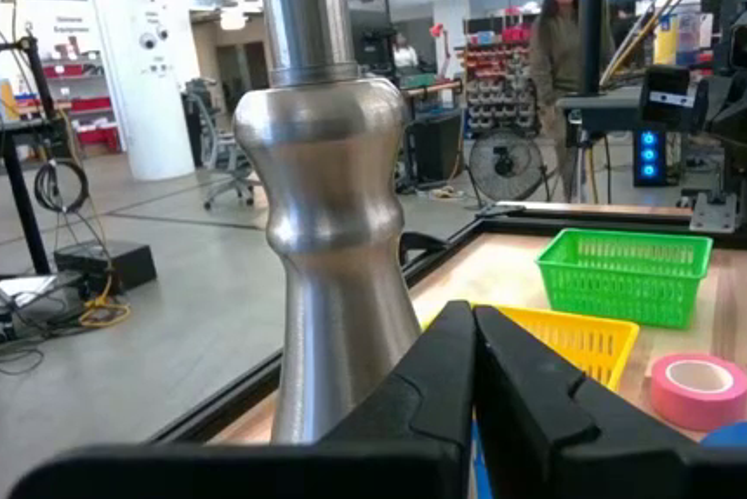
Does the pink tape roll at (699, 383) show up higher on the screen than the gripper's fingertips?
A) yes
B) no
B

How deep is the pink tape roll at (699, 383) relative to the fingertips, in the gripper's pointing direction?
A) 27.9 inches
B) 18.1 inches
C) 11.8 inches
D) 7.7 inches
D

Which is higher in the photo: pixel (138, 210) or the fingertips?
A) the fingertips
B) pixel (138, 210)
B

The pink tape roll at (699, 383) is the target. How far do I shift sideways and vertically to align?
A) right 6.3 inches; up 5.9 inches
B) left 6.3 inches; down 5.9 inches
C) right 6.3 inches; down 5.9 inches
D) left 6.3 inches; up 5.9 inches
C

